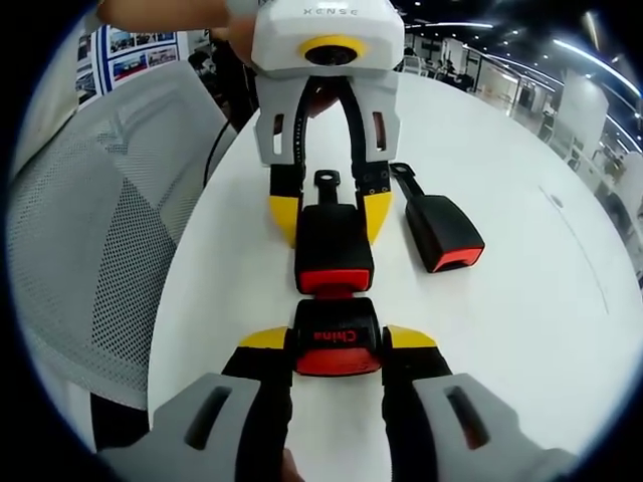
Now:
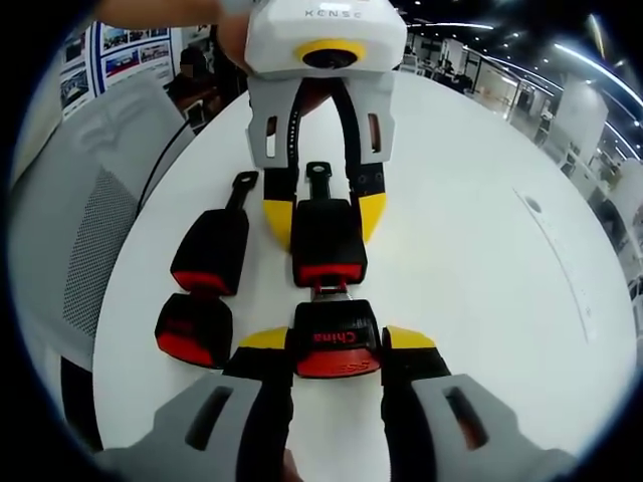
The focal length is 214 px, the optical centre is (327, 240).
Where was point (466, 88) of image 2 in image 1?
[469, 87]
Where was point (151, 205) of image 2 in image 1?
[209, 200]
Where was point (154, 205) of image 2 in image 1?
[213, 200]
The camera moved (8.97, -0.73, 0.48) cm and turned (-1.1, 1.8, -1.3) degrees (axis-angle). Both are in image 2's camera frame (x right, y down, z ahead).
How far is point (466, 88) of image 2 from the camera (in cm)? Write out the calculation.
Same point in image 1: (469, 87)
Lens distortion: too large to triangulate
Depth ≈ 271.8 cm
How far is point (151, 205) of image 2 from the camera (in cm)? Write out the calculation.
Same point in image 1: (209, 200)
Lens distortion: too large to triangulate
Depth ≈ 20.7 cm
